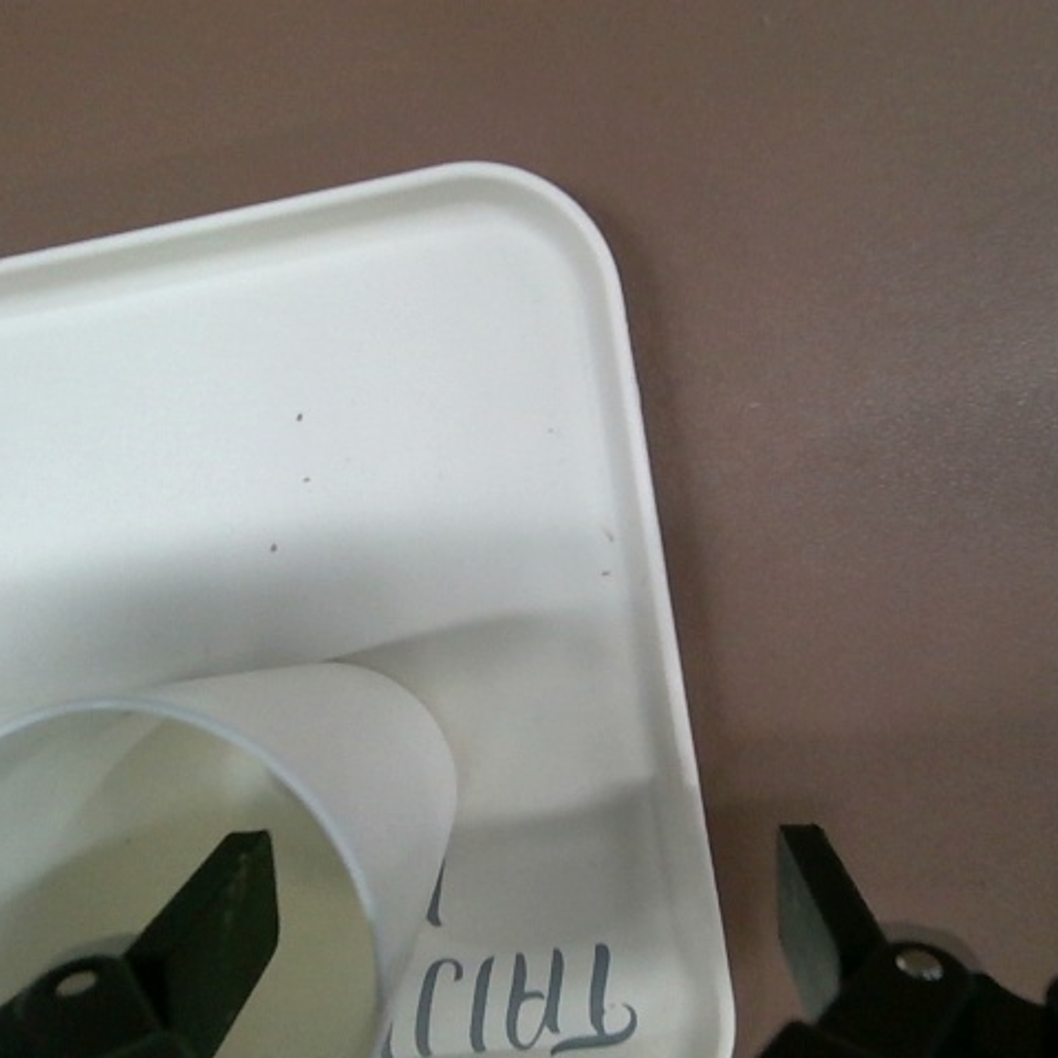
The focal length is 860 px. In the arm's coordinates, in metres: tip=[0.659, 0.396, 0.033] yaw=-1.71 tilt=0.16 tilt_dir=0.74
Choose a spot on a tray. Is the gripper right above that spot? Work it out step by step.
Tray: pixel (329, 424)
Spot straight below the gripper: (550, 791)
Offset right in the picture: about -0.050 m
Offset up in the picture: about 0.085 m
Picture right, in the arm's axes = (cos(yaw), sin(yaw)) = (cos(-1.71), sin(-1.71)) = (-0.139, -0.990)
Picture up, in the arm's axes = (-sin(yaw), cos(yaw)) = (0.990, -0.139)
Move = offset right * picture right + offset up * picture up = -0.050 * (-0.139, -0.990) + 0.085 * (0.990, -0.139) = (0.091, 0.038) m
New position = tip + move = (0.659, 0.396) + (0.091, 0.038) = (0.750, 0.434) m
Distance to move = sqrt(0.091^2 + 0.038^2) = 0.099 m
Lined up (within 0.02 m)? 0.099 >= 0.02, so no
